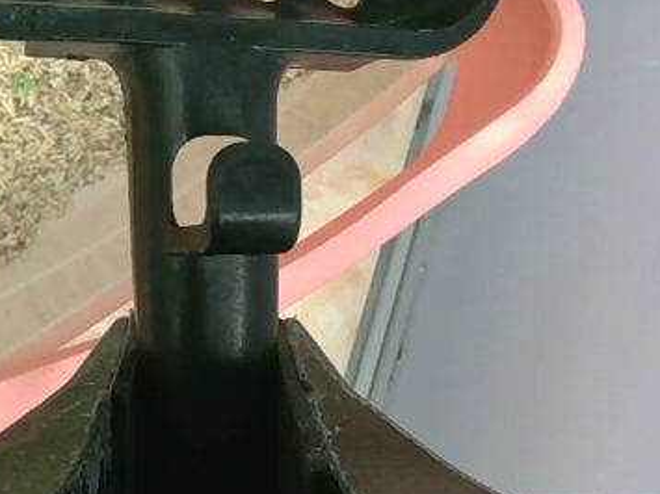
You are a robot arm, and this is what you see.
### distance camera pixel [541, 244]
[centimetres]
Roughly 42.7 centimetres.

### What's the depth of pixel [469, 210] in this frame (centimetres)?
About 47.2 centimetres from the camera.

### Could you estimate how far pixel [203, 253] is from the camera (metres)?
Around 0.116 metres.

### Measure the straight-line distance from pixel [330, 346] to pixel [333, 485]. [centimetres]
Around 33.1 centimetres.

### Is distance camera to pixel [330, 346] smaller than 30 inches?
yep

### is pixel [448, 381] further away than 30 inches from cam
nope

